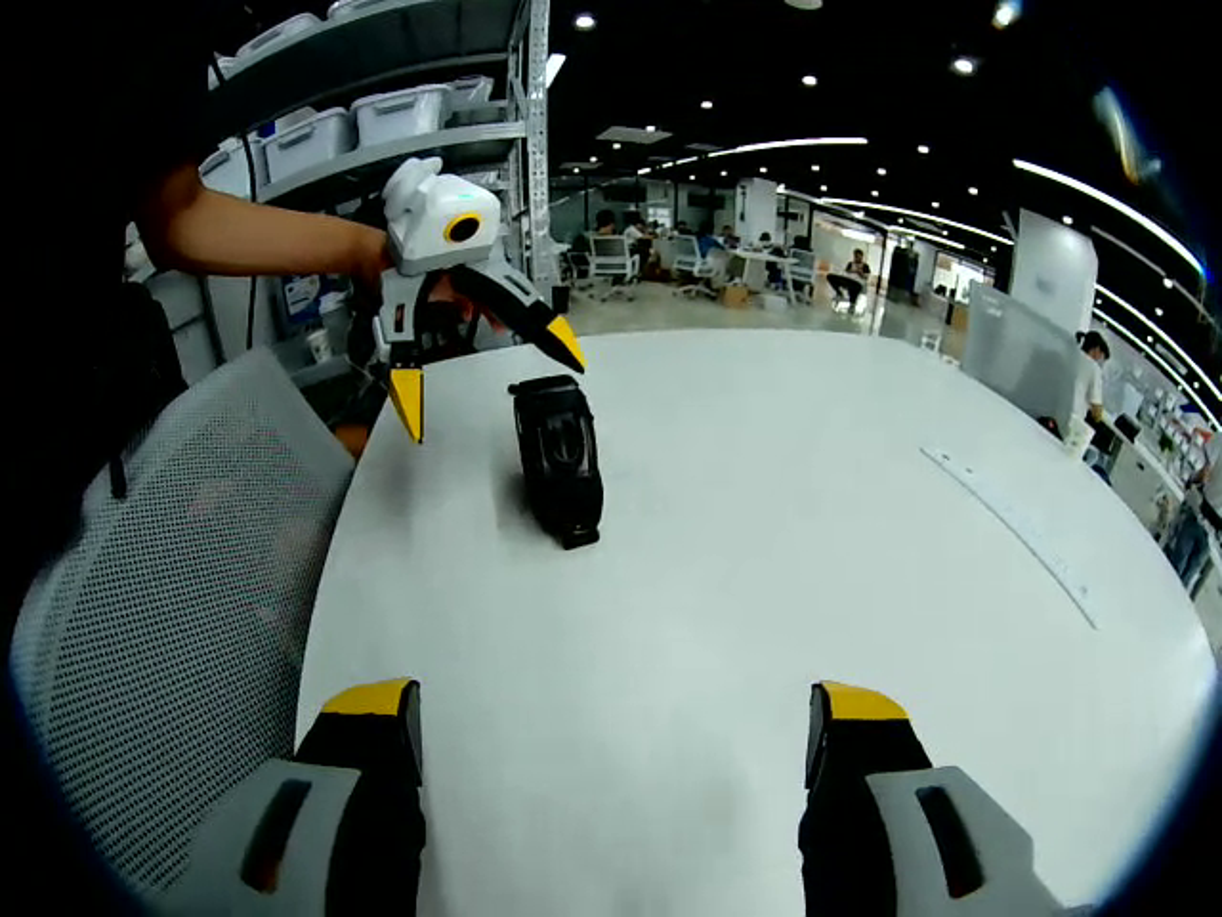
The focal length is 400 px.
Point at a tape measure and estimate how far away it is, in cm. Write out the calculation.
Location: (558, 461)
Opposite edges: (545, 377), (576, 548)
Apparent size = sqrt((576 - 545)^2 + (548 - 377)^2) = 174 px
Actual size: about 11.1 cm
Distance = focal length * actual size / apparent size = 400 * 11.1 / 174 = 25.5 cm
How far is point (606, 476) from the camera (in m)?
0.310
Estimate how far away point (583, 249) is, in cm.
456.0
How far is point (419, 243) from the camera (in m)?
0.209
